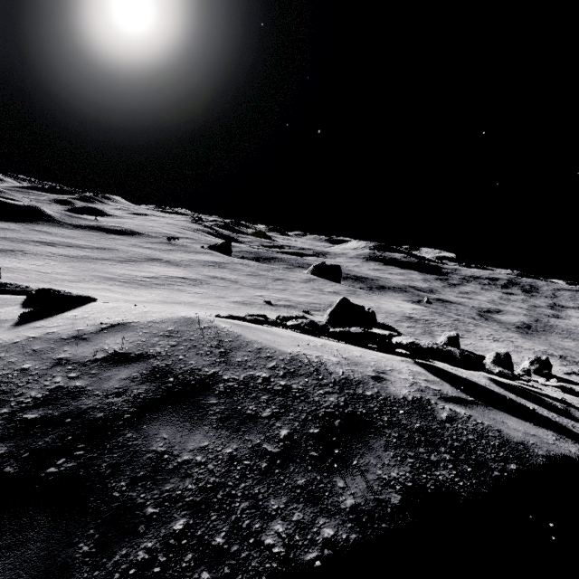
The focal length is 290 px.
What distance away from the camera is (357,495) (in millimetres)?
2807

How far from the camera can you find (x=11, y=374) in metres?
3.61

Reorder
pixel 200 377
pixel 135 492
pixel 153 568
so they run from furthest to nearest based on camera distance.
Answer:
pixel 200 377 > pixel 135 492 > pixel 153 568

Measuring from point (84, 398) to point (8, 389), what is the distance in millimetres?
871

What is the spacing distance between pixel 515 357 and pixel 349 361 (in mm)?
44078

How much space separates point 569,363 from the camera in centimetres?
4088

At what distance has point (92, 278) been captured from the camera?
41656 millimetres

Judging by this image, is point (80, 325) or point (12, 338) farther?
point (80, 325)

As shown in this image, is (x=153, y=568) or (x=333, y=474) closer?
(x=153, y=568)

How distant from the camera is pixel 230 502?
8.44 feet

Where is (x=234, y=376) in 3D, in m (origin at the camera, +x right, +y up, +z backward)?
(-0.79, -1.26, -4.16)

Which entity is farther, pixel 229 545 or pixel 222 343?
pixel 222 343

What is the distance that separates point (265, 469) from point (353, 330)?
5621mm

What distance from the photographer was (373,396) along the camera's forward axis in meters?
4.21

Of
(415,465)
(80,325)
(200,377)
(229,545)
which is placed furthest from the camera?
(80,325)

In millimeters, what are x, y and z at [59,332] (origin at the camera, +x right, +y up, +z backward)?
(-3672, -685, -4617)

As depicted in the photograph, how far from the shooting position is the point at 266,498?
2.65 m

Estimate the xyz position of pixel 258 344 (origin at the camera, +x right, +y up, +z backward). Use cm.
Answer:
(-55, -96, -506)

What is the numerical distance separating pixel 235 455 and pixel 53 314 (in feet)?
16.3

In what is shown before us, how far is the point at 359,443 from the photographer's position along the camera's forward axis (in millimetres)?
3387

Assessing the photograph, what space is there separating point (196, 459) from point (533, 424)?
16.5 ft

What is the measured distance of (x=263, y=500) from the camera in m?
2.63

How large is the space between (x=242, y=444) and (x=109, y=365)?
225 cm
